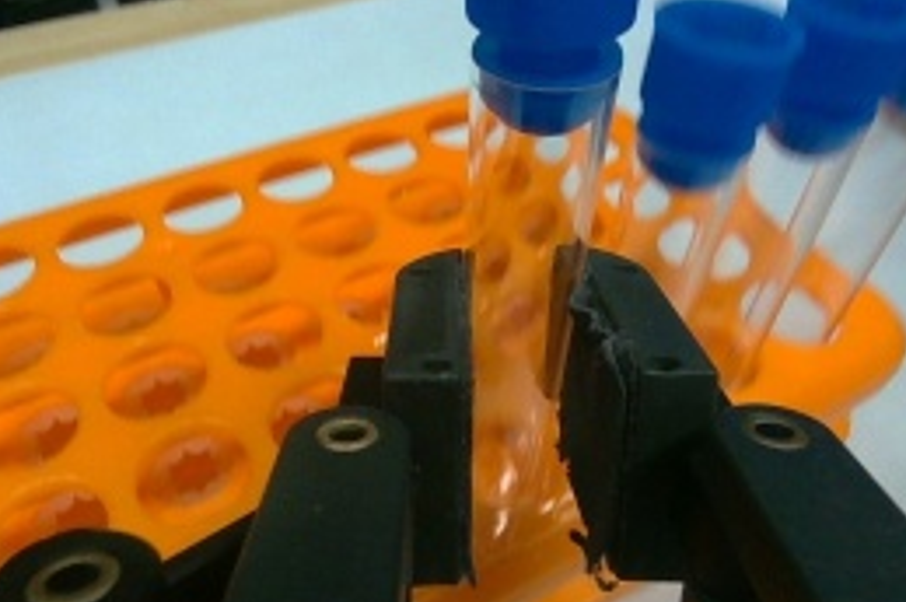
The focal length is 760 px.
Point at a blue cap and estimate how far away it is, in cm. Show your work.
Pixel: (725, 47)
Edges: (662, 176), (741, 1)
Span in the image = √((741 - 662)² + (176 - 1)²) = 192 px
Actual span ≈ 2.1 cm
Distance from the camera = focal length · actual span / span in the image = 760 · 2.1 / 192 = 8.3 cm
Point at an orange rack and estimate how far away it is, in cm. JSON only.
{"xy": [29, 383], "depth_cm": 13.4}
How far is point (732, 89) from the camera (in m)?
0.081
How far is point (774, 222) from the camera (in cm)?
11.3
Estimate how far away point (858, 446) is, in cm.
18.3
